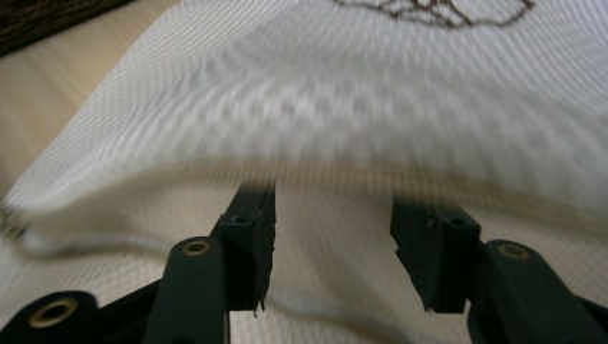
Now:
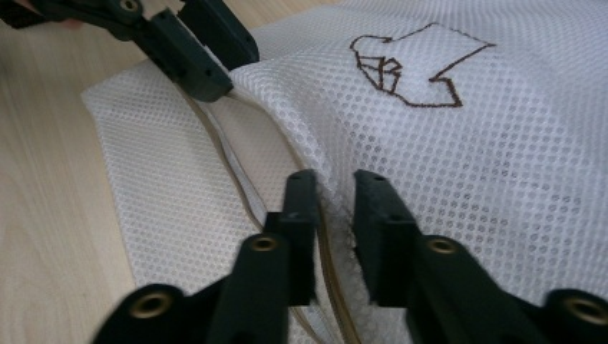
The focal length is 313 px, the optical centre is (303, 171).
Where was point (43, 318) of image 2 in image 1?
out of view
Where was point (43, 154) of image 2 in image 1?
out of view
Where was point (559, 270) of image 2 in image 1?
out of view
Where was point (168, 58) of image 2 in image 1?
moved
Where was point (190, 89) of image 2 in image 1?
moved
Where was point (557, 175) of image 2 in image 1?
out of view
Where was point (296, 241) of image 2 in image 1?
on the gripper
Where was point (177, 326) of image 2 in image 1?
on the gripper
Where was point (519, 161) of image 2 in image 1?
out of view
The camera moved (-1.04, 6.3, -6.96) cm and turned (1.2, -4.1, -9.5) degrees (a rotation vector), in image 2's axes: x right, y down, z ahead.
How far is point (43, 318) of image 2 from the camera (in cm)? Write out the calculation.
In image 1: out of view, so can't triangulate
Depth ≈ 15.6 cm
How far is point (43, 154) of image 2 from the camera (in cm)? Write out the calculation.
In image 1: out of view, so can't triangulate
Depth ≈ 20.5 cm
